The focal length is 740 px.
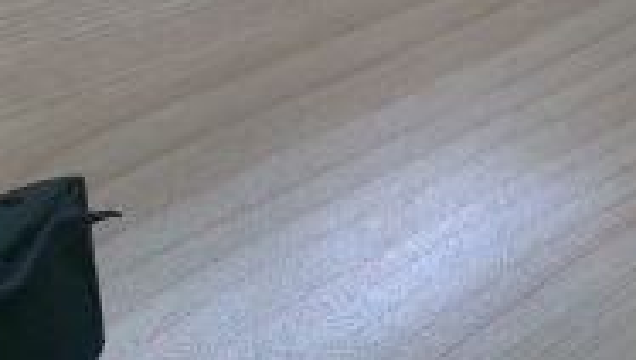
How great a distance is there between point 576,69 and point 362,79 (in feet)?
0.18

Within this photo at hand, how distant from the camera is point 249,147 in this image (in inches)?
6.22

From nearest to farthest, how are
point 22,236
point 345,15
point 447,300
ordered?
point 22,236
point 447,300
point 345,15

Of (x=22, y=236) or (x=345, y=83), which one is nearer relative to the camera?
(x=22, y=236)

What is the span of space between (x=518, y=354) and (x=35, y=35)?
12.4 centimetres

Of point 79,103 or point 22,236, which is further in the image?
point 79,103

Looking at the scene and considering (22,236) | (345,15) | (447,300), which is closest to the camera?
(22,236)

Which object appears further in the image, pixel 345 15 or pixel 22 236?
pixel 345 15

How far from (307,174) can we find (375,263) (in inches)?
0.95

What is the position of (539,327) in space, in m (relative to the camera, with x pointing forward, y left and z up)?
(0.142, -0.044, -0.029)

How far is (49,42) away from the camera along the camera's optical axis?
6.57 inches

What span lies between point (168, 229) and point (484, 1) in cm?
10.2

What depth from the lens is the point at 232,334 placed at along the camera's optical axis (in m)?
0.14

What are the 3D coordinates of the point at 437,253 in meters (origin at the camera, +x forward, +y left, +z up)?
(0.149, -0.024, -0.015)

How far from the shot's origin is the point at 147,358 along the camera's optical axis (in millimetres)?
131

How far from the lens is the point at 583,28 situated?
0.19 meters

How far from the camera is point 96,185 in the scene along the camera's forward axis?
0.15 m

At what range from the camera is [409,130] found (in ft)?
0.54

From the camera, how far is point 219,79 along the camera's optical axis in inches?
6.56

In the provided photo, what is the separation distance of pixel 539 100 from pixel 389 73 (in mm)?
36

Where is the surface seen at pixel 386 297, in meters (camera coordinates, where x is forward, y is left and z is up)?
(0.142, -0.013, -0.023)

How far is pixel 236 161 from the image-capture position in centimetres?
15.6
